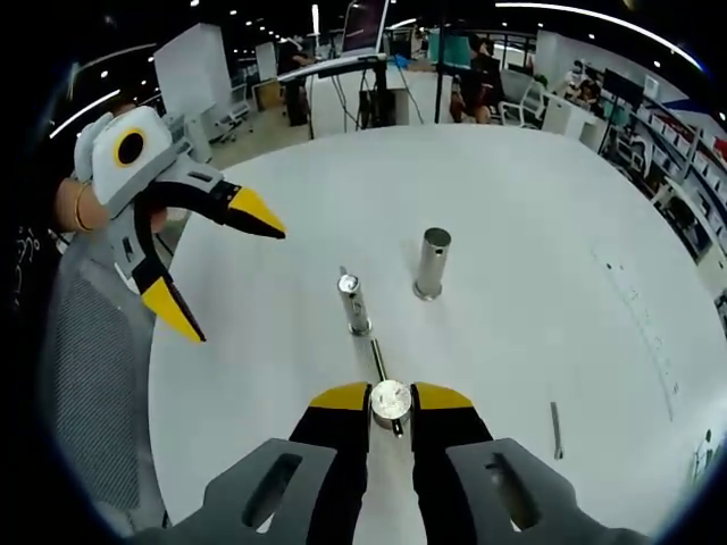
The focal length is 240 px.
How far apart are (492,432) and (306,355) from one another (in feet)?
0.514

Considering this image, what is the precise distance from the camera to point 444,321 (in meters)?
0.194

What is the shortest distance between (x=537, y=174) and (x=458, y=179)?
189 mm

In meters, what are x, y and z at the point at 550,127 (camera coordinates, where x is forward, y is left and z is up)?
(2.065, -2.237, 1.949)

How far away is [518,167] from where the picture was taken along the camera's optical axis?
1.178 ft

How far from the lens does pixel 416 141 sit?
417 mm

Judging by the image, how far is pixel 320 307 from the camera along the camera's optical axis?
207mm

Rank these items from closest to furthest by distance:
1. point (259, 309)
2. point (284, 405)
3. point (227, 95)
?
point (284, 405) → point (259, 309) → point (227, 95)

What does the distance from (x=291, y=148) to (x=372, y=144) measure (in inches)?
6.95

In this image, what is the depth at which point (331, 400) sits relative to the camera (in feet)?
0.290

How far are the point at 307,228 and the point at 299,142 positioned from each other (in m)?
2.599

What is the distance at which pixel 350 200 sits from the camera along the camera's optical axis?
30.0cm

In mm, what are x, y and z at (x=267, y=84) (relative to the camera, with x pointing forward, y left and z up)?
(2942, 1980, 3471)

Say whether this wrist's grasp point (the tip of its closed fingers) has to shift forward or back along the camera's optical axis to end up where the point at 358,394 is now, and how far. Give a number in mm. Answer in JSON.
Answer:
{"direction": "back", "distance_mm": 30}

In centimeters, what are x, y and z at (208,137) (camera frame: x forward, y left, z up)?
(256.7, 261.8, 216.3)

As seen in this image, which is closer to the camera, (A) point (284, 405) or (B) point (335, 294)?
(A) point (284, 405)

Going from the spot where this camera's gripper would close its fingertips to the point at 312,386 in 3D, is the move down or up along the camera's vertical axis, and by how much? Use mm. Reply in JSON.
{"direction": "down", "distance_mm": 21}

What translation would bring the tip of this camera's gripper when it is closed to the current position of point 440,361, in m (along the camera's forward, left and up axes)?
(0.048, -0.044, -0.003)

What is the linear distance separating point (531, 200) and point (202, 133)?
3473 mm

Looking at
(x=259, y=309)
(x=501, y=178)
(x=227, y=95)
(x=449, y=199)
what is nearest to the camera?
(x=259, y=309)

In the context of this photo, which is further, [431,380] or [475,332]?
[475,332]

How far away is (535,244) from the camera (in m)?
0.242

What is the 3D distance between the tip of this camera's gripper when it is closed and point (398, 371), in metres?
0.048

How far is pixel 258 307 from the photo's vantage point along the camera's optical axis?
210 mm

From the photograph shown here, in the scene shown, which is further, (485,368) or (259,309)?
(259,309)

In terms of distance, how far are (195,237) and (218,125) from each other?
382.5 centimetres

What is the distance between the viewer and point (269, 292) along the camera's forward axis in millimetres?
219
